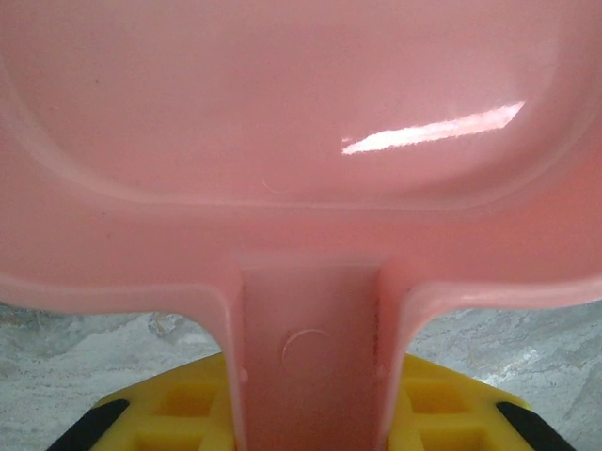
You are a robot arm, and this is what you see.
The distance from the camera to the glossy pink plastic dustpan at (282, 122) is 3.1 inches.
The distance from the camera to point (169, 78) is 3.0 inches.
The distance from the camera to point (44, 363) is 11.2 inches.
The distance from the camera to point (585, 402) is 12.2 inches.
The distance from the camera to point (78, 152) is 3.1 inches.
